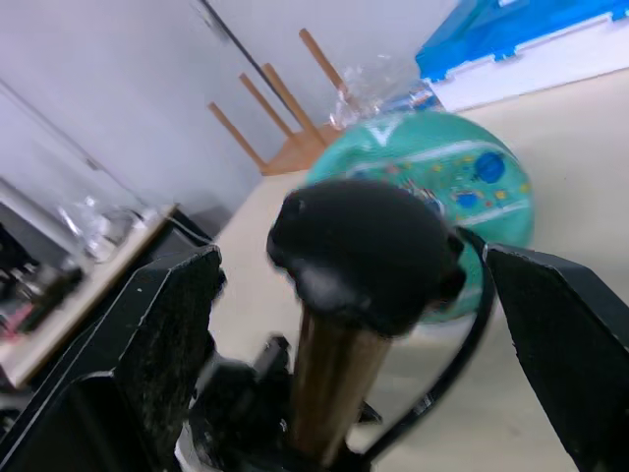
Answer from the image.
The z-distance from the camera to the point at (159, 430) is 6.7 centimetres.
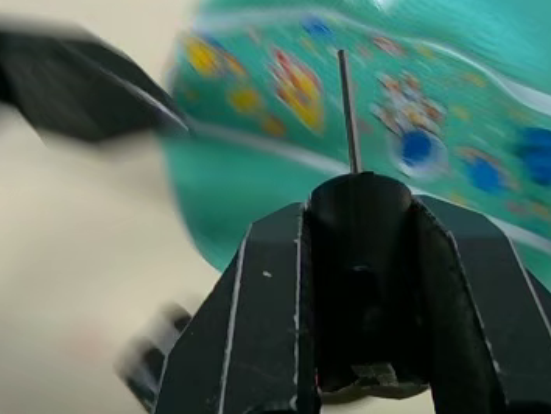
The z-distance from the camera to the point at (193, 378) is 6.4 centimetres.
